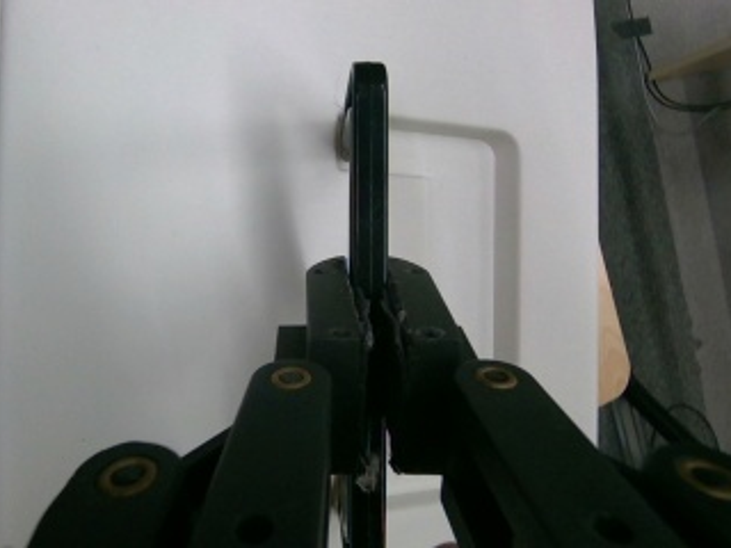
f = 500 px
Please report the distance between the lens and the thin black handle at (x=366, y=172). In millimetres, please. Roughly 96 mm from the viewpoint.
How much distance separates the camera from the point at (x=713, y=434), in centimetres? Depth: 147.2 cm.
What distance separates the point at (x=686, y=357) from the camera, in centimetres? It's about 143.0 cm away.
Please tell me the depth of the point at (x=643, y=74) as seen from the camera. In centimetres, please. 138.5 cm.
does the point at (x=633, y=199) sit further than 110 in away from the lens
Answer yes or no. no
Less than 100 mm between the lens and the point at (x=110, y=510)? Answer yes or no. yes
